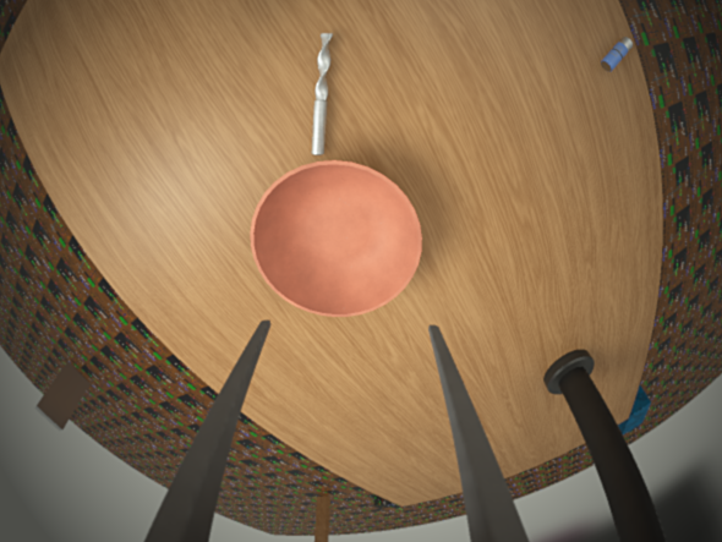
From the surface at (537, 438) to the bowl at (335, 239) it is 61.4cm.
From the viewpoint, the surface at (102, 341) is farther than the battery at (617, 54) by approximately 123.2cm.
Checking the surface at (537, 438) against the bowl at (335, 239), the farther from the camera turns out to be the surface at (537, 438).
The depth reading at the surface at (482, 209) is 27.3cm.
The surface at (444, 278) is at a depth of 31.3cm.
